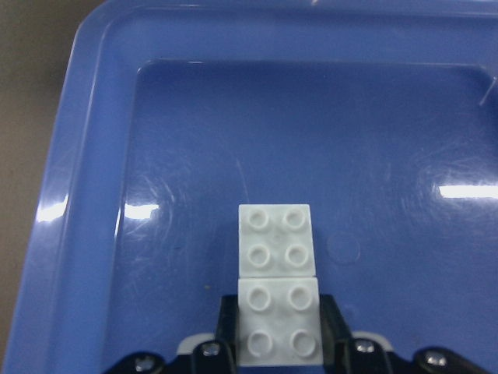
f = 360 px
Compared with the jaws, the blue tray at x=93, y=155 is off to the left.
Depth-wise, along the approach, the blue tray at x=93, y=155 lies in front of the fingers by 0.02 m.
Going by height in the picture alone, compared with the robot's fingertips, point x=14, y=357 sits lower.
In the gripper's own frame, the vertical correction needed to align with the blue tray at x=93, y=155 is 0.07 m up.
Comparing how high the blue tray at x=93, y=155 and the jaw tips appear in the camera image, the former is higher.
